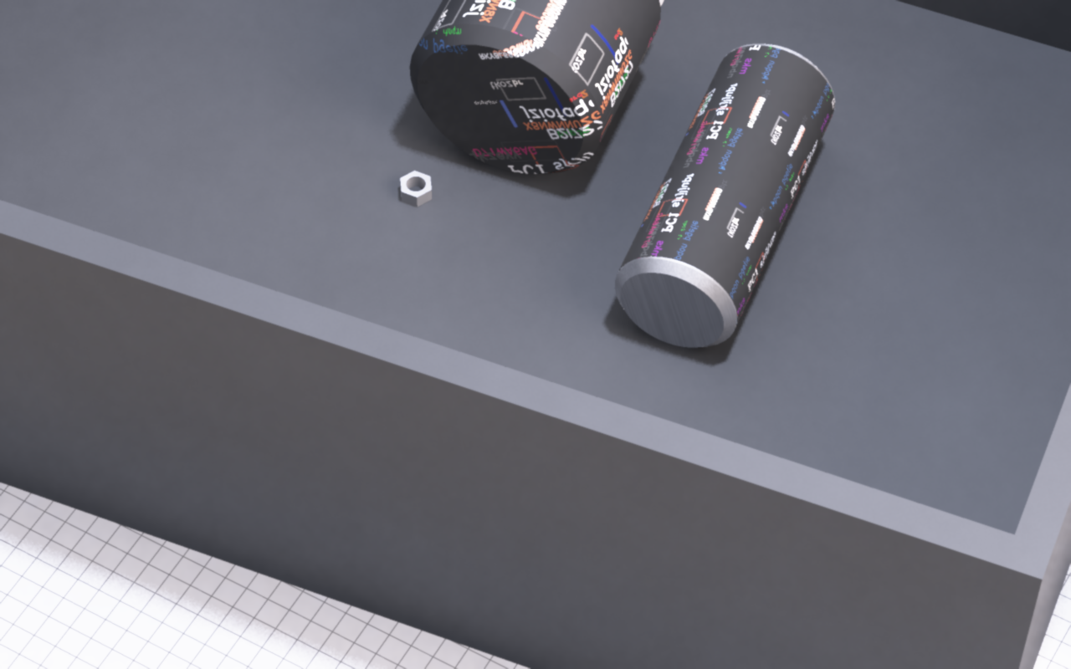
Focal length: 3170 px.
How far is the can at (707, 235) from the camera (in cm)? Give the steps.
Actual size ≈ 13.9 cm
Edge pixels: (657, 338), (797, 53)
Size in pixels = sqrt((797 - 657)^2 + (338 - 53)^2) = 318 px
Distance from the camera = focal length * actual size / size in pixels = 3170 * 13.9 / 318 = 138.6 cm
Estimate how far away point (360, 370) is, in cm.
110.9
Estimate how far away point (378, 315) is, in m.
1.320
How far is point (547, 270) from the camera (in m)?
1.336
